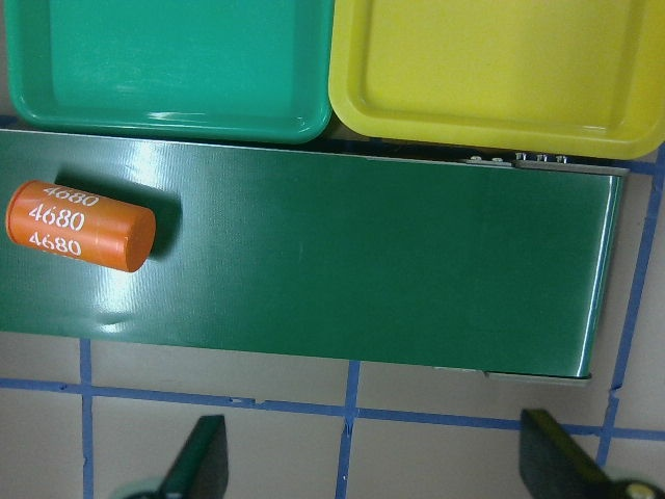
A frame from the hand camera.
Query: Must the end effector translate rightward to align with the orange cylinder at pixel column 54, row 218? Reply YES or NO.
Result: NO
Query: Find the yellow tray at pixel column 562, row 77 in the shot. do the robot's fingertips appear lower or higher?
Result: Lower
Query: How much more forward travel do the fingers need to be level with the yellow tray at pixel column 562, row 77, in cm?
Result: Approx. 24.6 cm
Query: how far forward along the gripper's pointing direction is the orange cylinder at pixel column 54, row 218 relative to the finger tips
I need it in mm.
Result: Approx. 173 mm
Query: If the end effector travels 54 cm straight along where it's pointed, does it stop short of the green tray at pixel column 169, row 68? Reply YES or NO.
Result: NO
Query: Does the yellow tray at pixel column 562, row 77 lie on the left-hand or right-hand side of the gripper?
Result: Right
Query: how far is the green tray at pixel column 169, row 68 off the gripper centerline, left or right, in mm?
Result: Left 146 mm
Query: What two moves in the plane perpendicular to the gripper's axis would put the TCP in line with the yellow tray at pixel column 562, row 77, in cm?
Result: Right 17.0 cm, up 16.9 cm
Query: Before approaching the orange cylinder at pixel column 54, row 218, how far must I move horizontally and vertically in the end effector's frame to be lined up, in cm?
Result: Left 20.2 cm, up 6.0 cm
